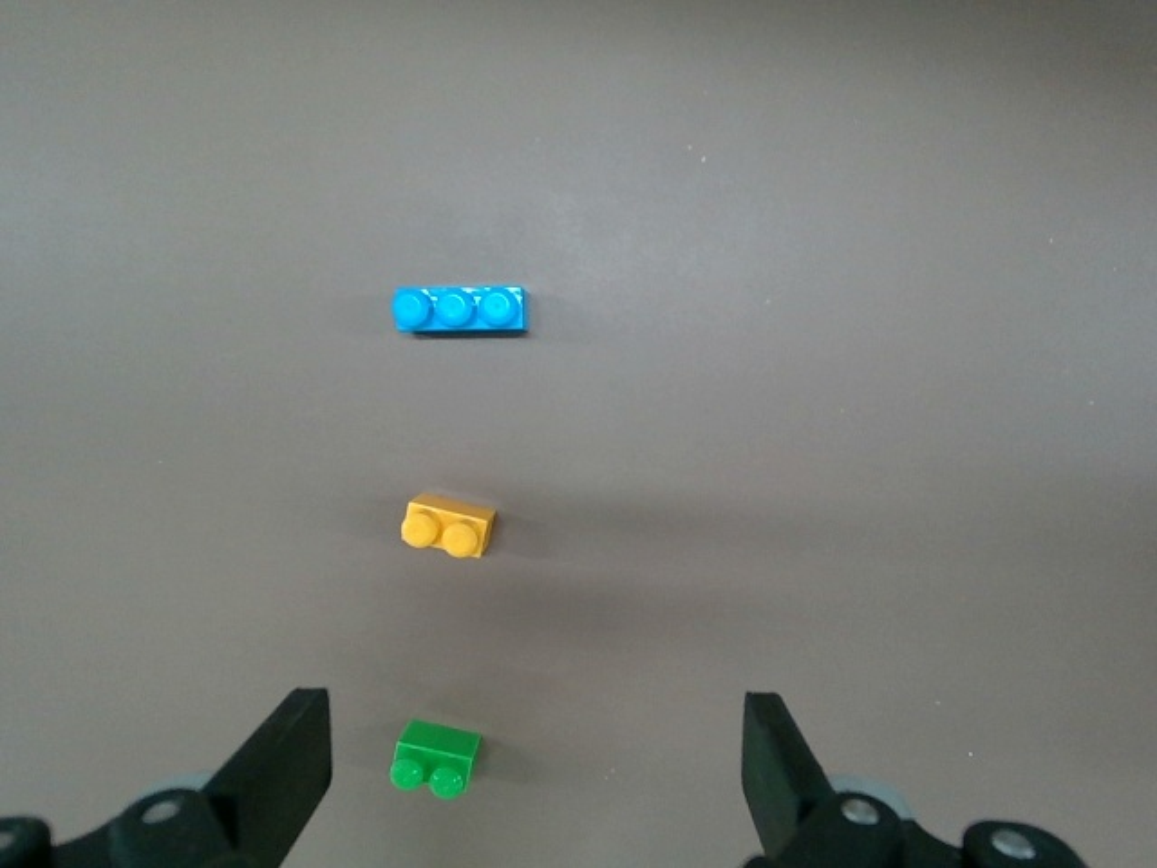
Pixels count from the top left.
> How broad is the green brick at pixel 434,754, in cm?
approximately 6.4 centimeters
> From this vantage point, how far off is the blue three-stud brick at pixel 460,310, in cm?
approximately 50.6 centimeters
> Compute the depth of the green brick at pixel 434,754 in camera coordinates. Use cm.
approximately 55.8 centimeters
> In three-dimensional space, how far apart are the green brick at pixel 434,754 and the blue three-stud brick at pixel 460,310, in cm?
approximately 35.1 centimeters
